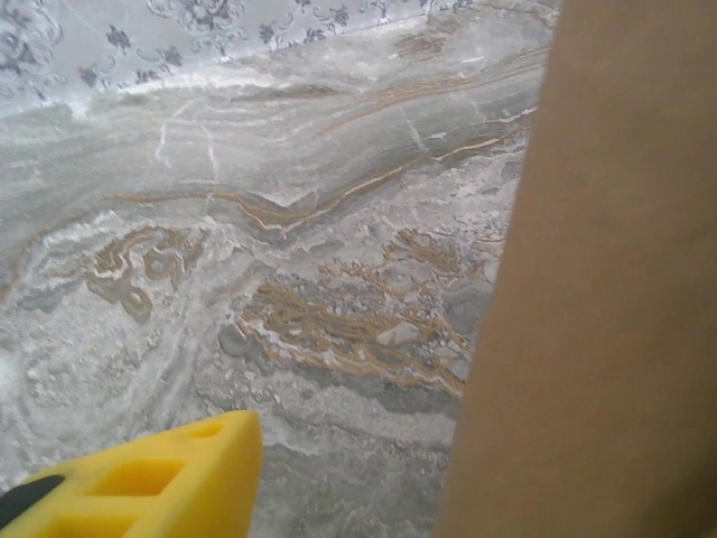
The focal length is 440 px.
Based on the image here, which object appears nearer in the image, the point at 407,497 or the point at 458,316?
the point at 407,497

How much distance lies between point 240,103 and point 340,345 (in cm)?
15.9

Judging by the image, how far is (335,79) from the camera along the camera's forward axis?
260 millimetres

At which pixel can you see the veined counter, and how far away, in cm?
[280, 291], 18.7 cm

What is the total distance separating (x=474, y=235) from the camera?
0.199m

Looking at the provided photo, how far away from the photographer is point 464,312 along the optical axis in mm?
180

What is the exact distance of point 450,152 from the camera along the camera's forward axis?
8.88 inches

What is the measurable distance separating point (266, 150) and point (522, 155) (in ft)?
0.435

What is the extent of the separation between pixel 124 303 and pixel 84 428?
5.2 cm

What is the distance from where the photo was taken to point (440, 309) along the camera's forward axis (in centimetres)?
18.1

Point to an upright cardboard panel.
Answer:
[595,291]

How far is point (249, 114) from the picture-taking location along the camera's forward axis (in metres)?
0.246

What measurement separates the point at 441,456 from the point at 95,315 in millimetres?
151

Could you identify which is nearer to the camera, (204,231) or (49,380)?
(49,380)

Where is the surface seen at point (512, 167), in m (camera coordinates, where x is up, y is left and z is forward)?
(0.051, -0.074, 0.219)

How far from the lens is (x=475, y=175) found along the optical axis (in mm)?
217

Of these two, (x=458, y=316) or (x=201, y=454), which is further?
(x=458, y=316)

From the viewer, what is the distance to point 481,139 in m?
0.230

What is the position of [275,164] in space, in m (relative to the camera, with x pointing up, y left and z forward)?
(0.054, 0.046, 0.226)
